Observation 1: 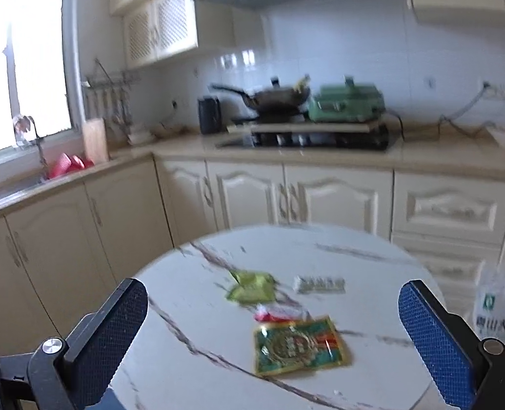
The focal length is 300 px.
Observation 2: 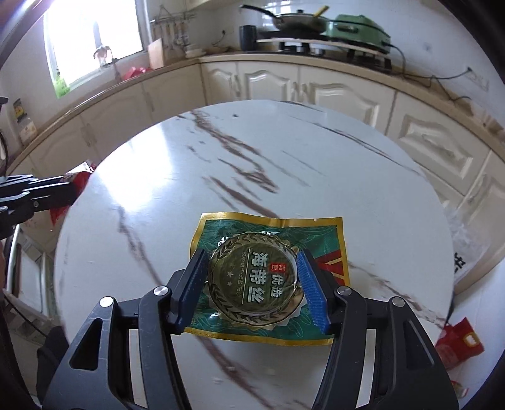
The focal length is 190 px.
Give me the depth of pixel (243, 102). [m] roughly 0.429 metres
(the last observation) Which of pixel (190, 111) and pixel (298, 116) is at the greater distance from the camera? pixel (190, 111)
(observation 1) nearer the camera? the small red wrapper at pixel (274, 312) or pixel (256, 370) pixel (256, 370)
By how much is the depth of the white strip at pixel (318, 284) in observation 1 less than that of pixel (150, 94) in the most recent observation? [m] 0.499 metres
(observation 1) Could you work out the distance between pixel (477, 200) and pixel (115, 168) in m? roughly 1.572 metres
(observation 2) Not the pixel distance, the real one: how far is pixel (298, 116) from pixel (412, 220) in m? roughly 0.286 metres
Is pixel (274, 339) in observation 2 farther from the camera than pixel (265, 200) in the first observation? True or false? false
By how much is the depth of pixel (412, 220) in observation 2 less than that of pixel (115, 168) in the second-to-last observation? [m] 1.263 metres
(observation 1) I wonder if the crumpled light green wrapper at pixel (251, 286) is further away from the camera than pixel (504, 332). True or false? false
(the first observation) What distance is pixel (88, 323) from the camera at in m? roughly 0.080 metres
